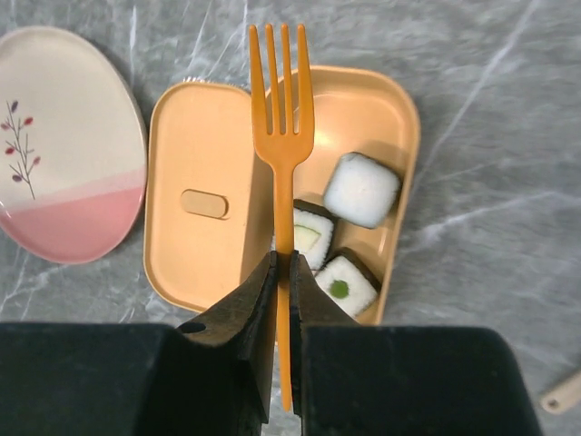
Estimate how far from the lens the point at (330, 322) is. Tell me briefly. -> In this image, the depth of the point at (330, 322) is roughly 7.8 centimetres.
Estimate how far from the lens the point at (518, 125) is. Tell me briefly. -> In this image, the depth of the point at (518, 125) is roughly 22.6 centimetres.
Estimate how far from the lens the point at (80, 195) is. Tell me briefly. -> In this image, the depth of the point at (80, 195) is roughly 32.6 centimetres.
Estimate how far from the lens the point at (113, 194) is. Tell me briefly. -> In this image, the depth of the point at (113, 194) is roughly 31.4 centimetres.
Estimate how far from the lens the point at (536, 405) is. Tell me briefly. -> In this image, the depth of the point at (536, 405) is roughly 25.4 centimetres.
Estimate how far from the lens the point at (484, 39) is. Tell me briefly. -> In this image, the depth of the point at (484, 39) is roughly 22.3 centimetres.
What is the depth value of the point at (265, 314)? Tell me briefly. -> The range from the camera to the point at (265, 314) is 8.7 centimetres.
